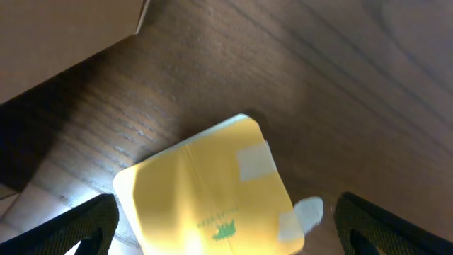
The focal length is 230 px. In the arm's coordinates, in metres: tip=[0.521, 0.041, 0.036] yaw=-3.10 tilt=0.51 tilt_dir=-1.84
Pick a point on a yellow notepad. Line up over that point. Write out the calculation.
Yellow notepad: pixel (203, 195)
Going straight down, the gripper lands at: (215, 195)
Gap right in the picture: about -0.007 m
Gap up in the picture: about -0.001 m
Picture right, in the arm's axes = (cos(yaw), sin(yaw)) = (cos(-3.10), sin(-3.10)) = (-0.999, -0.042)
Picture up, in the arm's axes = (-sin(yaw), cos(yaw)) = (0.042, -0.999)
Move = gap right * picture right + gap up * picture up = -0.007 * (-0.999, -0.042) + (-0.001) * (0.042, -0.999) = (0.007, 0.001) m
Goal = tip + move = (0.521, 0.041) + (0.007, 0.001) = (0.528, 0.042) m
Distance to move = sqrt(0.007^2 + 0.001^2) = 0.007 m
Already lined up (within 0.02 m)? 0.007 < 0.02, so yes
